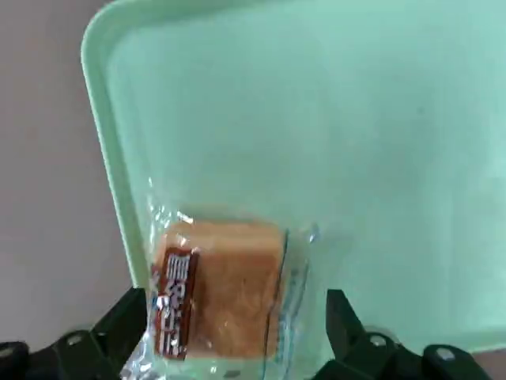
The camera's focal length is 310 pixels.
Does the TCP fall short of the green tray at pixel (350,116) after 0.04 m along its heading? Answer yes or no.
yes

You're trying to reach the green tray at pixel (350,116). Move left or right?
right

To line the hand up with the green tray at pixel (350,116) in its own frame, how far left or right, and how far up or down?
right: 0.070 m, up: 0.095 m

